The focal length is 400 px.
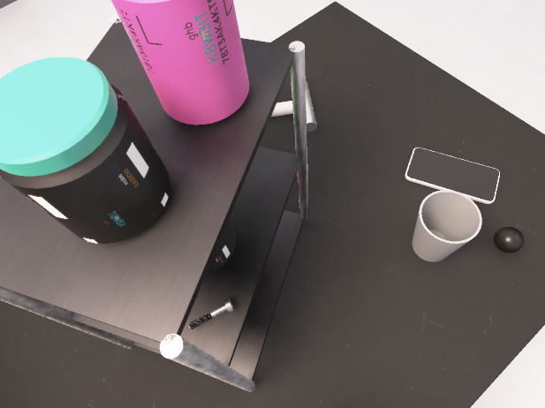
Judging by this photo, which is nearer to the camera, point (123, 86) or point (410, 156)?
point (123, 86)

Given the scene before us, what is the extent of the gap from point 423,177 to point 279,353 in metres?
0.373

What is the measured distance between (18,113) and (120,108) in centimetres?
5.0

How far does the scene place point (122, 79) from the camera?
363 millimetres

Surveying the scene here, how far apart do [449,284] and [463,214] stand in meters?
0.111

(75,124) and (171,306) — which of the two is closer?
(75,124)

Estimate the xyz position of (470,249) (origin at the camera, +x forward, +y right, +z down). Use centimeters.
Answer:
(61.9, 30.9, 7.1)

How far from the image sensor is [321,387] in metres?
0.547

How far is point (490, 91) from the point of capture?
5.225 feet

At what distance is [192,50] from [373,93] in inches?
23.46

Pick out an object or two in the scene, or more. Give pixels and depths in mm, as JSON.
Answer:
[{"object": "jar", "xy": [77, 149], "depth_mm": 204}, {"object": "ball", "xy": [509, 239], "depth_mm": 583}, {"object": "cup", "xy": [446, 223], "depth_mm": 609}, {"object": "phone", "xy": [453, 175], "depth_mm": 675}]

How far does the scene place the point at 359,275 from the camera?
24.25 inches

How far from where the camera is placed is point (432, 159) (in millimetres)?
693

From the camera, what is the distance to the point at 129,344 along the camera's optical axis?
578mm

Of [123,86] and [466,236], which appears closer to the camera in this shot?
[123,86]

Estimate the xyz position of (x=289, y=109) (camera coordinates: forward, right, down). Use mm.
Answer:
(760, 32, -181)

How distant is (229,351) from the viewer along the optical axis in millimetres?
408

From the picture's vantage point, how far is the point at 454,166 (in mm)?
682
